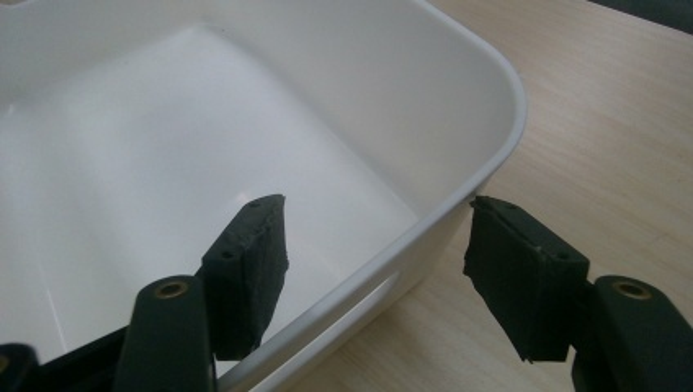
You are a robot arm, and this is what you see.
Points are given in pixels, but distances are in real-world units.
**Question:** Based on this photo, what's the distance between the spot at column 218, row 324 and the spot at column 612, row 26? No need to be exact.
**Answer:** Straight line: 14 in.

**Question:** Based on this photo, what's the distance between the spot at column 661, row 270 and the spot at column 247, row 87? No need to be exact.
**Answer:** Around 10 in.

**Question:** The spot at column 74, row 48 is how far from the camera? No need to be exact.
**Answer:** The depth is 10 in.

